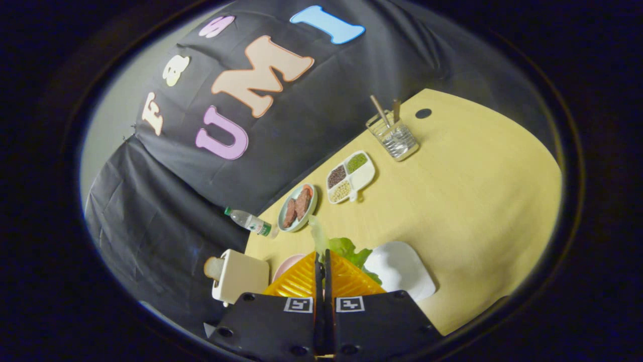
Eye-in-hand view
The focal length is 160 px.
<question>In this image, is the white tray located at (402, 271) over 11 cm away from the camera?</question>
<answer>yes</answer>
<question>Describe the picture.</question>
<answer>A fisheye view from a gripper with orange fingers shows a light wooden table with dishes of food, a bottle, a utensil holder and a white plate, with colourful letters on a dark cloth behind.</answer>
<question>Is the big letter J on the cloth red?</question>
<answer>No, it's blue.</answer>
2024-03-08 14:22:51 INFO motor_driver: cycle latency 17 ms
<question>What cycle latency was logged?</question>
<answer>17 ms</answer>
<question>Which of the spot at (381, 208) or the spot at (313, 300) is the shorter distance from the camera?</question>
<answer>the spot at (313, 300)</answer>
<question>30 cm: is the cream toaster located at (240, 275) farther than that from the camera?</question>
<answer>yes</answer>
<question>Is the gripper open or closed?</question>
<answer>Closed, or nearly so.</answer>
